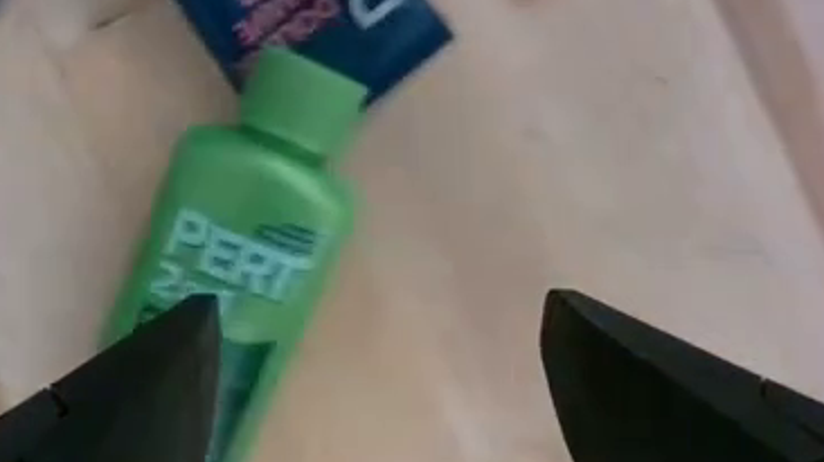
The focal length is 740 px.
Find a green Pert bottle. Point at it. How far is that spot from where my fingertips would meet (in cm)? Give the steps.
Where the fingertips would meet: at (399, 332), depth ≈ 10.9 cm
Green Pert bottle: at (253, 212), depth ≈ 13.6 cm
Ahead = object depth - fingertip depth = 13.6 - 10.9 = 2.7 cm
Right of the fingertips ≈ -2.4 cm
Down from the fingertips ≈ -1.8 cm
Straight-line distance = sqrt(ahead^2 + right^2 + down^2) = sqrt(2.7^2 + (-2.4)^2 + (-1.8)^2) = 4.0 cm
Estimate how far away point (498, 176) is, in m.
0.157
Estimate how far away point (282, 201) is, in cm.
13.6
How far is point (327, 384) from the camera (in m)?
0.164
